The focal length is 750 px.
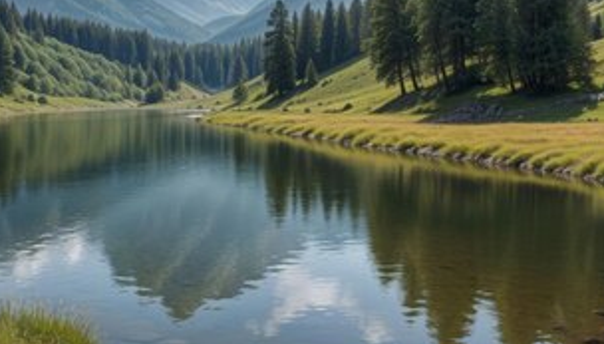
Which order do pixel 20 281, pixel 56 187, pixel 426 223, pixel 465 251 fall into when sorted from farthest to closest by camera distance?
pixel 56 187 → pixel 426 223 → pixel 465 251 → pixel 20 281

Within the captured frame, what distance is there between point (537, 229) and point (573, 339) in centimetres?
1647

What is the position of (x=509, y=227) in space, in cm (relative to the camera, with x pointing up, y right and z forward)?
(-277, 1029, 3957)

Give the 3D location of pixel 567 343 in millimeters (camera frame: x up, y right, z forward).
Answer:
(-4869, 7481, 22850)

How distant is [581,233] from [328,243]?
11.9 m

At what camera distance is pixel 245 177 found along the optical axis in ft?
213

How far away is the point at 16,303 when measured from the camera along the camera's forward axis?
25426 millimetres

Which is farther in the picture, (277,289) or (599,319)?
(277,289)

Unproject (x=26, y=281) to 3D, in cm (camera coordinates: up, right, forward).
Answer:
(-443, -1107, 2917)

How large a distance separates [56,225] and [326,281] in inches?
721

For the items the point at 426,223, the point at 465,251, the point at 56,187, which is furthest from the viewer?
the point at 56,187

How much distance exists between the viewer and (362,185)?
56.8 metres

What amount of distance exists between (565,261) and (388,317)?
1071cm

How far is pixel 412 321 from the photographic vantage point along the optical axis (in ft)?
82.7

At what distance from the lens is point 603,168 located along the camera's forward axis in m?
55.7

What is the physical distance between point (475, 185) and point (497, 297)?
2832 cm

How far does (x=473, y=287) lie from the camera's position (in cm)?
2889

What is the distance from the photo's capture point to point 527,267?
104 ft

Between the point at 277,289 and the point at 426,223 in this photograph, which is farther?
the point at 426,223

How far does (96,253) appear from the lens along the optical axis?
35.0 metres

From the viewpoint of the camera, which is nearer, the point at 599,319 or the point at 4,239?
the point at 599,319

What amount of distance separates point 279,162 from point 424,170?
53.9 ft

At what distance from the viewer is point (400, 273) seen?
3143 centimetres
